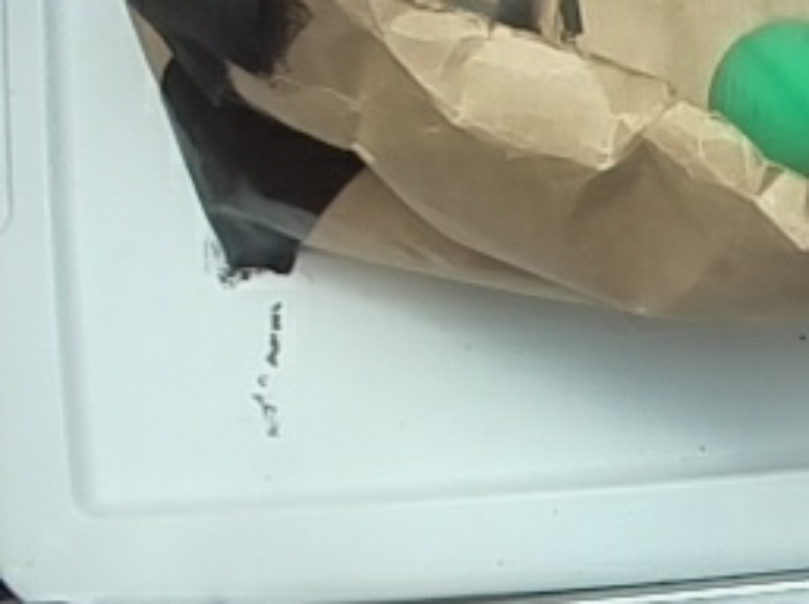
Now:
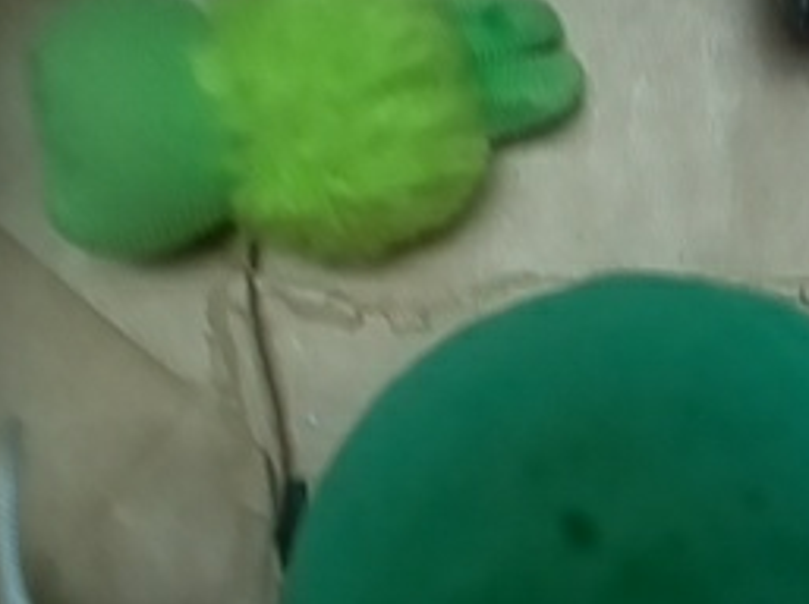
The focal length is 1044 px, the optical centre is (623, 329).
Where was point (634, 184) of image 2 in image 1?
out of view
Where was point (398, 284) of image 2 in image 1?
out of view
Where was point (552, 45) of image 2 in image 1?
out of view
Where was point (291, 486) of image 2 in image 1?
out of view
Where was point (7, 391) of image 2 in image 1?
out of view
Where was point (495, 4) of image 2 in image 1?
out of view
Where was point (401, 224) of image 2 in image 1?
out of view
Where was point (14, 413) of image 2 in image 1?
out of view
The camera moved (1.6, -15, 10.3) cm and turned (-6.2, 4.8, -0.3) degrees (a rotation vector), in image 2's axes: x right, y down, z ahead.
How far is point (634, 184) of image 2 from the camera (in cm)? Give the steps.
In image 1: out of view, so can't triangulate
Estimated depth ≈ 17.4 cm
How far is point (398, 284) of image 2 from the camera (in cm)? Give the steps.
In image 1: out of view, so can't triangulate
Estimated depth ≈ 17.1 cm
